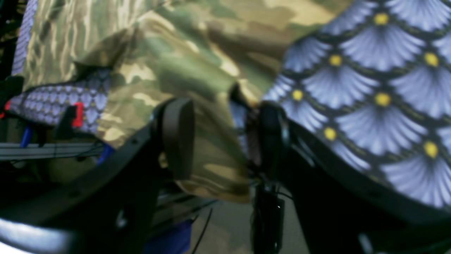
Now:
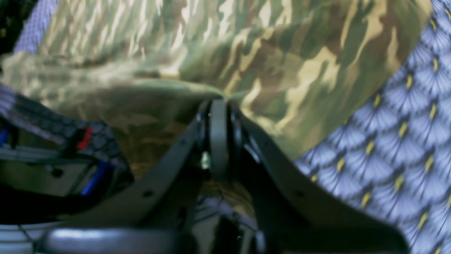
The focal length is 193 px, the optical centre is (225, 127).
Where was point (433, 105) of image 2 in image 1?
out of view
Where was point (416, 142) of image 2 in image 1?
out of view
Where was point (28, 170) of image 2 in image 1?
[77, 165]
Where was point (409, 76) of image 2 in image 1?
out of view
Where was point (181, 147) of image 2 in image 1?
on the gripper
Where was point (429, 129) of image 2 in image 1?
out of view
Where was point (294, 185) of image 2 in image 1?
on the gripper
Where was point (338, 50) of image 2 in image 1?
out of view
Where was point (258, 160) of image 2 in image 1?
on the gripper
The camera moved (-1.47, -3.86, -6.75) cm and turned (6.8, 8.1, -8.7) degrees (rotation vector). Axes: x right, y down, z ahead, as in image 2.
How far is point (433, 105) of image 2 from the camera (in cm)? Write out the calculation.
Match in image 1: out of view, so can't triangulate
Depth by eye ≈ 15.2 cm
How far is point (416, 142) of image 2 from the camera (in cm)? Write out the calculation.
Match in image 1: out of view, so can't triangulate
Depth by eye ≈ 15.1 cm
